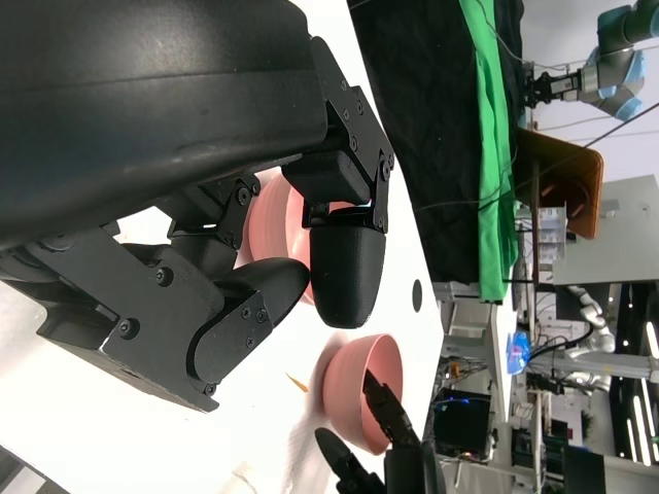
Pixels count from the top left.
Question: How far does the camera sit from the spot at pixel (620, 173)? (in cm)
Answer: 210.1

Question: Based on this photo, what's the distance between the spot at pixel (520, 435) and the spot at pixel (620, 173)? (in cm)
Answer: 177.6

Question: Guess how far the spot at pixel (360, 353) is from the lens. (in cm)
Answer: 42.5

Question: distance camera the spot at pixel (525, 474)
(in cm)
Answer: 248.3

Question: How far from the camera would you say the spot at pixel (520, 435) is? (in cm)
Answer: 271.0

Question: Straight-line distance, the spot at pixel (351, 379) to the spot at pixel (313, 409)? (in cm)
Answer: 5.9

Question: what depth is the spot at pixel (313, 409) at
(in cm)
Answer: 43.3

